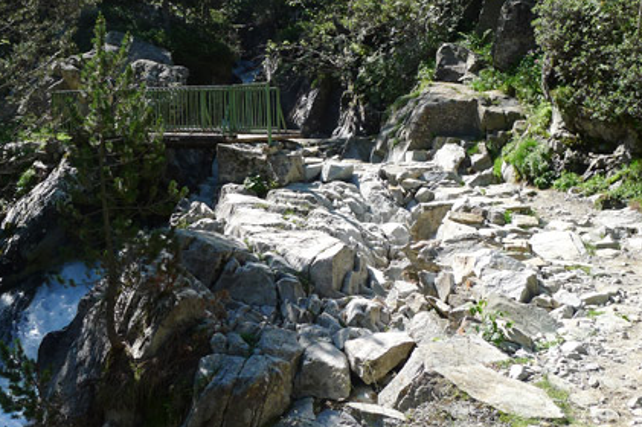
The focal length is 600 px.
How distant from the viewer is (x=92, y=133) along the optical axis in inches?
239

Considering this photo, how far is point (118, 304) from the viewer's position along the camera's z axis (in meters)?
6.94

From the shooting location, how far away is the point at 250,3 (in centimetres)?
2970

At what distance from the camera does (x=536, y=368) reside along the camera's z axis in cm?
618

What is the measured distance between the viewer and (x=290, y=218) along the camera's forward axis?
33.3 ft

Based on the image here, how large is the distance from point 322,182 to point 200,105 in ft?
12.7

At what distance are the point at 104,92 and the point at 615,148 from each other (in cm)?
988

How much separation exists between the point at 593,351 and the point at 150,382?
184 inches

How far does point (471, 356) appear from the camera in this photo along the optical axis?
6209 mm

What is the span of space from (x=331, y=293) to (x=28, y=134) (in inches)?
415

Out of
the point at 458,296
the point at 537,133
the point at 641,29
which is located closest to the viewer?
the point at 458,296

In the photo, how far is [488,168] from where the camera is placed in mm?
14071

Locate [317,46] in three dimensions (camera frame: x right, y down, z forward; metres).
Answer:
(-0.12, -6.61, 23.14)

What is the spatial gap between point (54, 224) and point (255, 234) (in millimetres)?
5421

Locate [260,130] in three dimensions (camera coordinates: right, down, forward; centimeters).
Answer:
(-153, -210, 1485)

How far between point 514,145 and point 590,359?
8222 mm

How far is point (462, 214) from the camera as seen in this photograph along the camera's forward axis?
35.3 feet

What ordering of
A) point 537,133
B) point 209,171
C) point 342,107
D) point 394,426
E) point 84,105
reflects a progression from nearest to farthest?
1. point 394,426
2. point 84,105
3. point 537,133
4. point 209,171
5. point 342,107

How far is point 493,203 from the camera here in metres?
11.4

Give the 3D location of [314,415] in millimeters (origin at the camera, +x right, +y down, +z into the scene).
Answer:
(-57, 1904, 5788)

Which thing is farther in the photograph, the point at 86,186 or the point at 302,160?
the point at 302,160

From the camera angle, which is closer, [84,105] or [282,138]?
[84,105]

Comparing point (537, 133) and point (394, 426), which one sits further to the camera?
point (537, 133)
